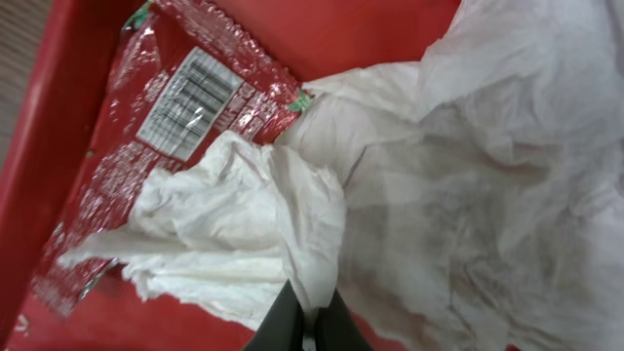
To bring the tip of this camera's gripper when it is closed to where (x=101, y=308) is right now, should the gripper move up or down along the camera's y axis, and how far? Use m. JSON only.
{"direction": "down", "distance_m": 0.030}

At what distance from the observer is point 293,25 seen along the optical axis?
94 millimetres

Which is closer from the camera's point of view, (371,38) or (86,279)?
(371,38)

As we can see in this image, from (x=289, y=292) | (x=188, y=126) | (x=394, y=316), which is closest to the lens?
(x=289, y=292)

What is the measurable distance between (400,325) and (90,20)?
14.7 centimetres

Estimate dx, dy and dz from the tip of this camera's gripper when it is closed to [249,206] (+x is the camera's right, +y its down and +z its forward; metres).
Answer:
(-0.020, -0.024, 0.009)

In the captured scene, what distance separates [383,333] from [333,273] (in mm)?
53

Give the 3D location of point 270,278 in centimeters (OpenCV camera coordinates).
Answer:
(-1.5, 3.6, 11.1)

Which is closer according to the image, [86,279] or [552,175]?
[552,175]

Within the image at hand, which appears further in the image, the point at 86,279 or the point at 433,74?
the point at 86,279

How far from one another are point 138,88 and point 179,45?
0.060ft

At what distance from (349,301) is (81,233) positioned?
4.18 inches

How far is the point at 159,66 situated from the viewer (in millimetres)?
93

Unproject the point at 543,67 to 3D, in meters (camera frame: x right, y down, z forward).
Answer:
(0.063, -0.029, 0.085)

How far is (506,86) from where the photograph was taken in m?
0.09

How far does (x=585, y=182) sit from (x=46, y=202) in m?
0.19

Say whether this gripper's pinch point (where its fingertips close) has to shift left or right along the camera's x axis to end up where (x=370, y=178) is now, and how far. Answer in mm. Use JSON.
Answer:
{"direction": "right", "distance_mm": 20}

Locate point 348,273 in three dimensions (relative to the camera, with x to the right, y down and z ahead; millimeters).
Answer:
(13, 36, 116)

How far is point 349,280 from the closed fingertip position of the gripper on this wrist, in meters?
0.03

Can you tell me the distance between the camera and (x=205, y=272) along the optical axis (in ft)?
0.37

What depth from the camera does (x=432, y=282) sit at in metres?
0.12

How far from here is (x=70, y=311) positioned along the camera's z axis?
140mm

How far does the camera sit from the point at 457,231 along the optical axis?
0.362ft

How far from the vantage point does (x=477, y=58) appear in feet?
0.28

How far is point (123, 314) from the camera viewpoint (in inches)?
5.98

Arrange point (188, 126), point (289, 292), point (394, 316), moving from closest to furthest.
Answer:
point (289, 292) → point (188, 126) → point (394, 316)

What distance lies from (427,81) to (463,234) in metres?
0.06
